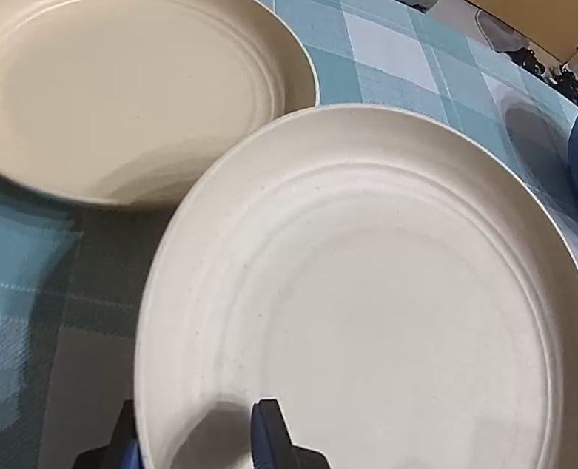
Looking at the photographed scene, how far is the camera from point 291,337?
0.14 m

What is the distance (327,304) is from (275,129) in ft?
0.20

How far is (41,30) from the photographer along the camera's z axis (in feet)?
0.69

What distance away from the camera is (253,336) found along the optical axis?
13.9 cm

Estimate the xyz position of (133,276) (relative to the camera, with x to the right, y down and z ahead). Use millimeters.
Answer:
(-63, 17, 178)

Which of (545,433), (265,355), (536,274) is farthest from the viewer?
(536,274)

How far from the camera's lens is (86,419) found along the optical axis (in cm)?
14.4

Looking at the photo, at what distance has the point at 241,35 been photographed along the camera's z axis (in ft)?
0.86

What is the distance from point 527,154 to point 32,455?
407 millimetres

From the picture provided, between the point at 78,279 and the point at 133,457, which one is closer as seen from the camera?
the point at 133,457

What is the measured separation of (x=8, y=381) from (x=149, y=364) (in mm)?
78

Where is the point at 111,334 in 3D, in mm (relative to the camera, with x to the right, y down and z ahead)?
(-68, 38, 163)

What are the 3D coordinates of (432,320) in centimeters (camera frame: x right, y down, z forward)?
(5.6, 3.1, 16.7)

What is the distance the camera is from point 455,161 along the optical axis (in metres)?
0.19

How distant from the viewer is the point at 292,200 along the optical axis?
0.528 feet

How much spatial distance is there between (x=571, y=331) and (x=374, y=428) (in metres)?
0.11

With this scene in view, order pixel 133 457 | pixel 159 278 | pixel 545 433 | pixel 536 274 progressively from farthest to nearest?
pixel 536 274 → pixel 545 433 → pixel 159 278 → pixel 133 457

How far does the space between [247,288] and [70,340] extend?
2.92 inches

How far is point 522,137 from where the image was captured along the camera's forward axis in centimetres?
37.0

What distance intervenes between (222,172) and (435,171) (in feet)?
0.33

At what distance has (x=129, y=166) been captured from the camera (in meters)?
0.20
